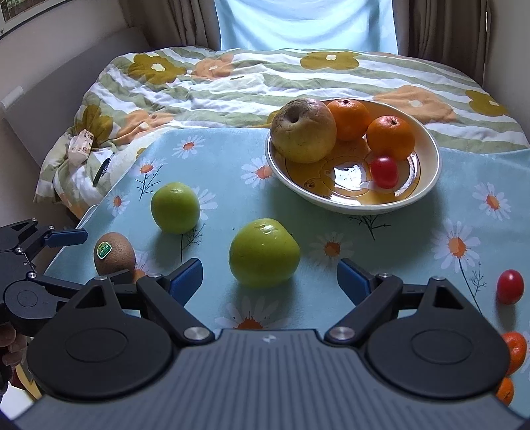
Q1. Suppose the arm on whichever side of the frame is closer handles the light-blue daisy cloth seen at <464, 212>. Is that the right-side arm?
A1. Yes

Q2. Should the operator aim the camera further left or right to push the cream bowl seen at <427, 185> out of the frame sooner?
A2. Left

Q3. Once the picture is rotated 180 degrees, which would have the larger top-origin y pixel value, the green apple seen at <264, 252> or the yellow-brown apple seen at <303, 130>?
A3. The yellow-brown apple

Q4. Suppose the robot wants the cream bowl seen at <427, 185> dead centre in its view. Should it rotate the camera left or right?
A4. Right

